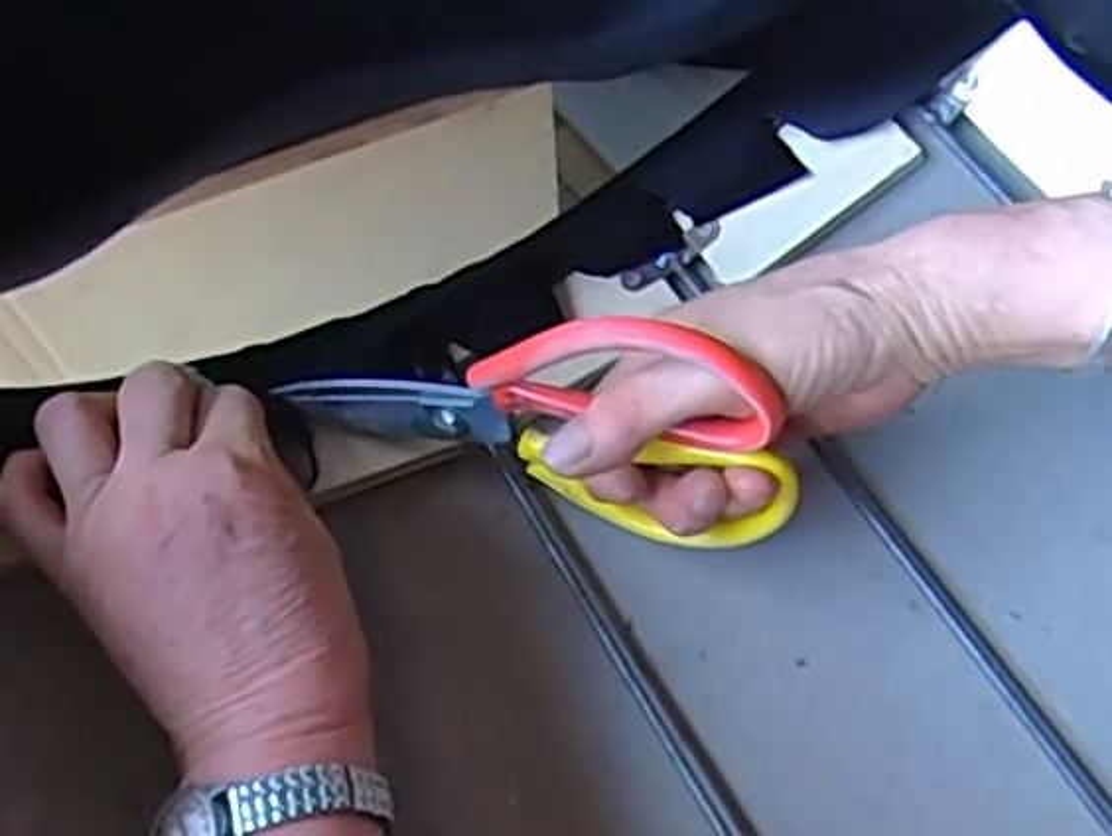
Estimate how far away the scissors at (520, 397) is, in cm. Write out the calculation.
Edges: (287, 383), (746, 545)
True size across the line of sight ≈ 16.9 cm
Apparent size = √((746 − 287)² + (545 − 383)²) = 487 px
Focal length ≈ 1150 px
Distance = focal length × true size / apparent size = 1150 × 16.9 / 487 = 39.9 cm
